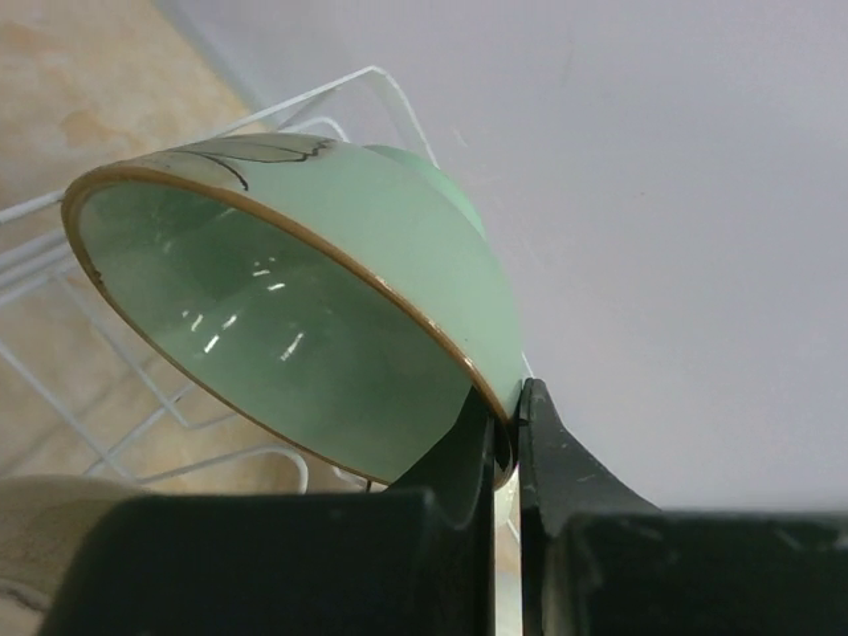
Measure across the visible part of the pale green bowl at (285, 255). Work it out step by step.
True span ~ 9.0 cm
Edge pixels: (144, 156), (512, 411)
Span in the image = sqrt((512 - 144)**2 + (411 - 156)**2) = 448 px
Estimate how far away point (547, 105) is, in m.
0.357
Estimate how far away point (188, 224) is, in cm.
15.3
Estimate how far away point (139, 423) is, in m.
0.240
